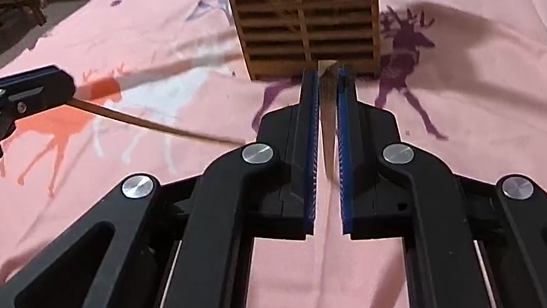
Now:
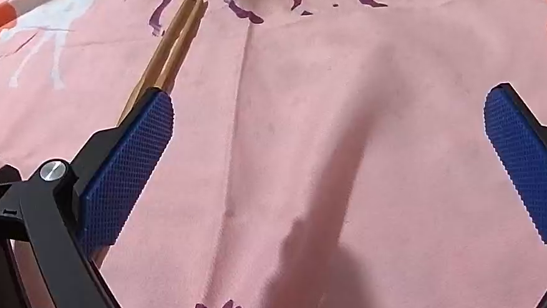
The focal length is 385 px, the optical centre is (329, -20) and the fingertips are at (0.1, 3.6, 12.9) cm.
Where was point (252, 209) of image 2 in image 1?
[337, 287]
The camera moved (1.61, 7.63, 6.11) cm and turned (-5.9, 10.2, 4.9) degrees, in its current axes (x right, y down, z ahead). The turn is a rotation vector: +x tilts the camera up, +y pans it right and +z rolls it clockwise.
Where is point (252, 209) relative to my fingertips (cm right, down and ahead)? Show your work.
In image 1: (337, 287)
Lens distortion: too large to triangulate
Depth by eye ≈ 13.8 cm
Right of the camera ≈ -3.2 cm
Down from the camera ≈ 9.6 cm
From the fingertips = (right, down, depth) - fingertips = (-3.2, 9.6, 13.8) - (0.1, 3.6, 12.9) = (-3.3, 6.0, 0.9) cm
If I closed now, would that point be between the fingertips? no
